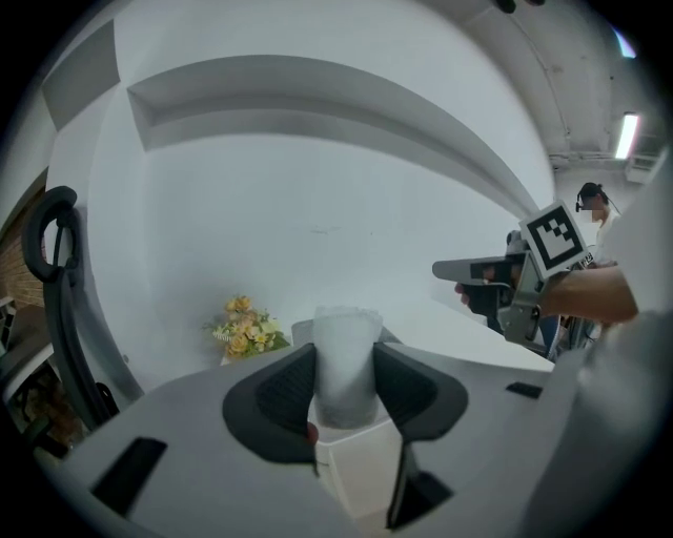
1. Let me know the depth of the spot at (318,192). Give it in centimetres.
Its depth is about 43.2 cm.
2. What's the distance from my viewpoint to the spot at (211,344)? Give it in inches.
16.8 in, roughly.
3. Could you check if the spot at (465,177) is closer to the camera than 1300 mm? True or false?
true
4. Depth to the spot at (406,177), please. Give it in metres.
Looks like 0.504 m.
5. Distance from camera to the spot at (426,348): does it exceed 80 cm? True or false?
false
